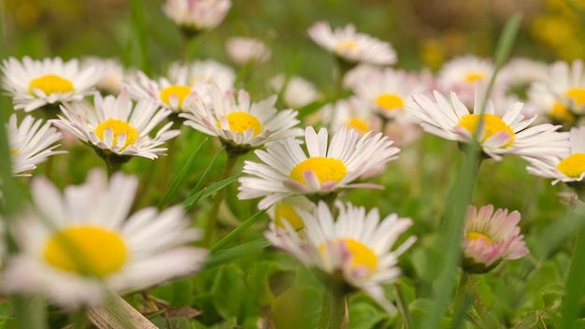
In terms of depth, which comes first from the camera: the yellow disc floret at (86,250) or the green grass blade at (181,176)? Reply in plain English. The yellow disc floret sits closer.
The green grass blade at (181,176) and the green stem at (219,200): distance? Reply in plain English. They're about 1.8cm apart.
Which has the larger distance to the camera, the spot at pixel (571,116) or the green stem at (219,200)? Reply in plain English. I think the spot at pixel (571,116).
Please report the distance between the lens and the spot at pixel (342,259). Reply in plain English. 11.9cm, roughly.
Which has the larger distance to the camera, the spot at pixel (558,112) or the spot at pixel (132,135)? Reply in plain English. The spot at pixel (558,112) sits farther back.
